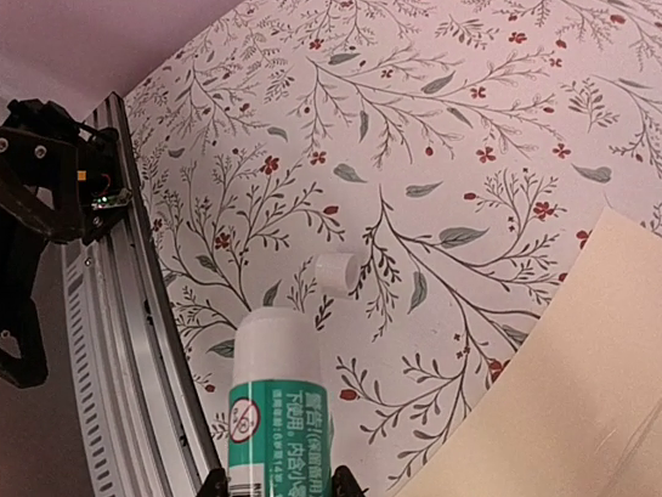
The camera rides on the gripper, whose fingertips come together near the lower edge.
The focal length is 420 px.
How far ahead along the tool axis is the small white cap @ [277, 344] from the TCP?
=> Still 0.015m.
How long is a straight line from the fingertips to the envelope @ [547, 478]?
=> 0.163m from the fingertips.
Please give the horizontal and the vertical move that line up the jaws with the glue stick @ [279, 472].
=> That's 0.000m to the left and 0.019m up.
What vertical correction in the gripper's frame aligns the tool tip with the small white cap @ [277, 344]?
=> Move the gripper 0.033m up.
